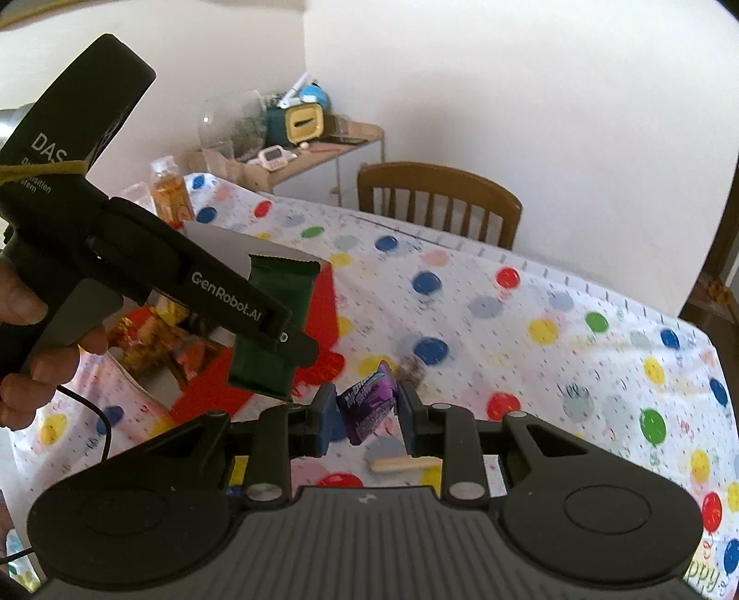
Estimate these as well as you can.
Input: How far does the camera sit from the surface at (215, 86)? [cm] Roughly is fine. Answer in JSON.
Output: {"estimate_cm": 83}
Input: Determine whether the surface at (521, 326) is positioned at a distance of less than 30cm from the camera. Answer in JSON.
Output: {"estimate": false}
Input: What's the front-to-back distance from the surface at (205, 475) to the surface at (421, 303), relative to the camera? [cm] Roughly is fine. Answer in JSON.
Output: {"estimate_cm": 39}
